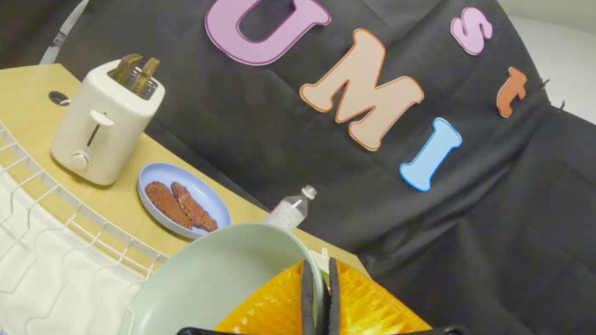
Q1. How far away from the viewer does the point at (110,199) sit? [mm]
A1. 390 millimetres

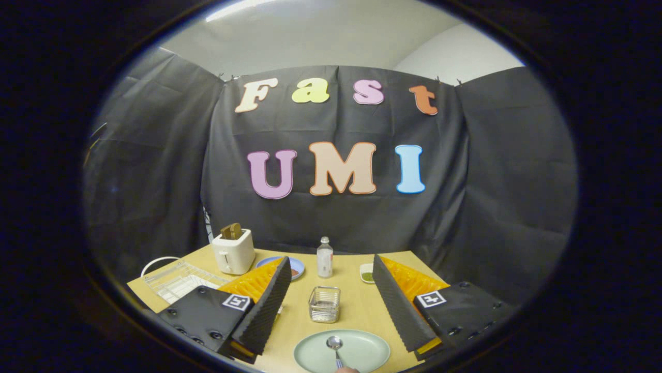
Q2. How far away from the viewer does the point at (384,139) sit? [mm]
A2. 892 millimetres

